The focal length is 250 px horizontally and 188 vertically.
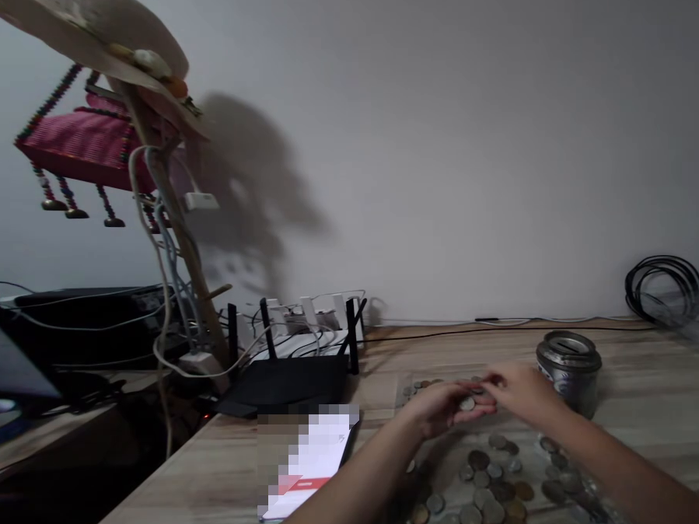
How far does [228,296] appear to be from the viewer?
908mm

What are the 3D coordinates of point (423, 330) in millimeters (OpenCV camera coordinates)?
(218, 272, 697)

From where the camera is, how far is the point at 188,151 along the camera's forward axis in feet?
2.44

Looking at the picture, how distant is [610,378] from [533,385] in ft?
1.06

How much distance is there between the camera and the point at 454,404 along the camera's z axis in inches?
12.65

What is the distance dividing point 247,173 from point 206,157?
87mm

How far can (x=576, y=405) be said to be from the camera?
280 millimetres

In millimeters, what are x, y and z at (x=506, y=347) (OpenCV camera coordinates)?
(371, 278, 504)

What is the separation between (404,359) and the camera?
22.28 inches

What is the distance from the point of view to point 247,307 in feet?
2.96

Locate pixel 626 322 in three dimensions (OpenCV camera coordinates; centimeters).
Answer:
(80.2, 24.0, 50.7)

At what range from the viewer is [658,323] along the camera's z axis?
0.46 meters

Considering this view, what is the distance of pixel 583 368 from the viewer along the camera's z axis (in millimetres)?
271

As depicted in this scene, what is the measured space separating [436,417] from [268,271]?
0.68m

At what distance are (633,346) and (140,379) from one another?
3.970 feet

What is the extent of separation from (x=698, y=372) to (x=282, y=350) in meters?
0.91

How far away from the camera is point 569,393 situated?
0.28 meters

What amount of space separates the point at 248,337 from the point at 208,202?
418 millimetres
